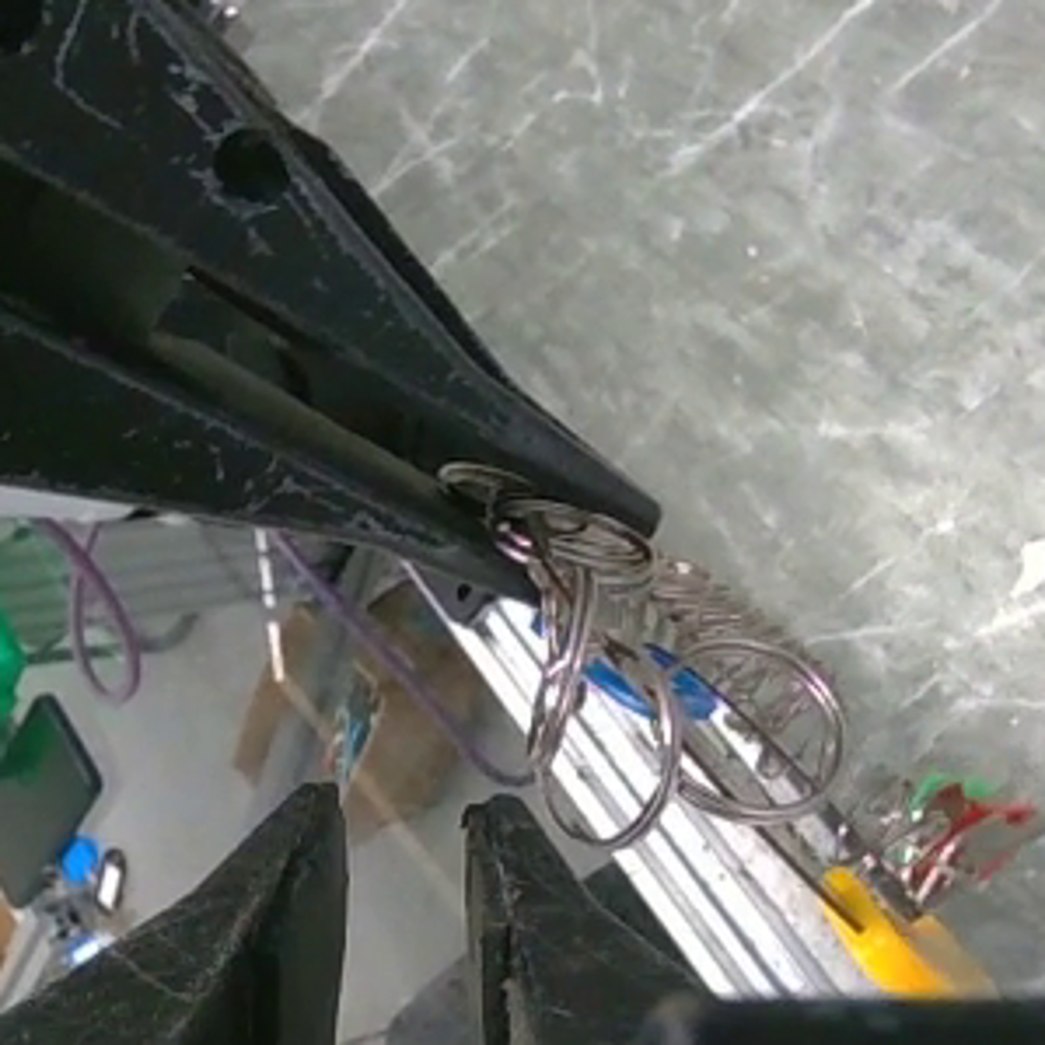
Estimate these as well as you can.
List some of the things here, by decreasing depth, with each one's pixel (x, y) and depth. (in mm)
1. cardboard box: [410, 760]; 669 mm
2. yellow plastic object: [920, 959]; 477 mm

